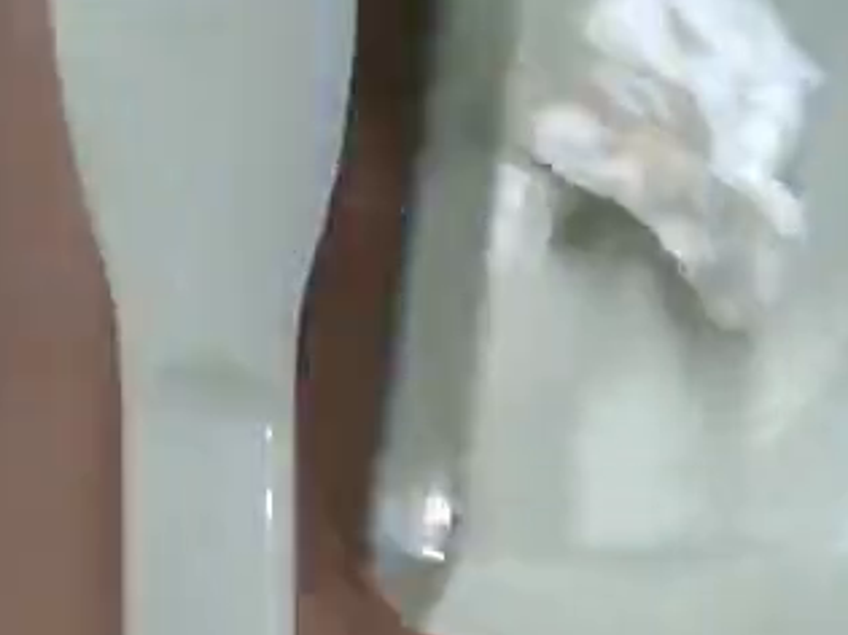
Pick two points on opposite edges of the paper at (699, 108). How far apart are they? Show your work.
Physical span: about 5.0 cm
Endpoints: (587, 7), (801, 200)
Span in pixels = sqrt((801 - 587)^2 + (200 - 7)^2) = 288 px
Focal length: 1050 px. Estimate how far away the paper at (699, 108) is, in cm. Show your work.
Depth = focal length * physical span / span in pixels = 1050 * 5.0 / 288 = 18.2 cm
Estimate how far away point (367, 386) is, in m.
0.199
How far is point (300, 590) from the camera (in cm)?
24.2
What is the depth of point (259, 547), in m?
0.124
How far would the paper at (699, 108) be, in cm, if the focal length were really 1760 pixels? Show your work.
Depth = focal length * physical span / span in pixels = 1760 * 5.0 / 288 = 30.6 cm
